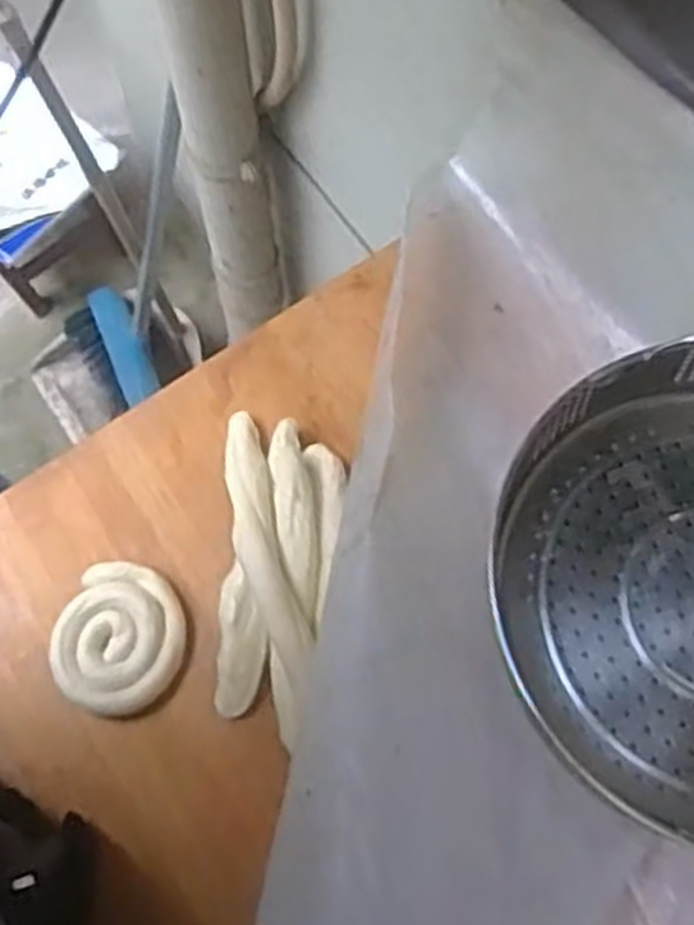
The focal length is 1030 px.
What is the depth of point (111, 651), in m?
0.58
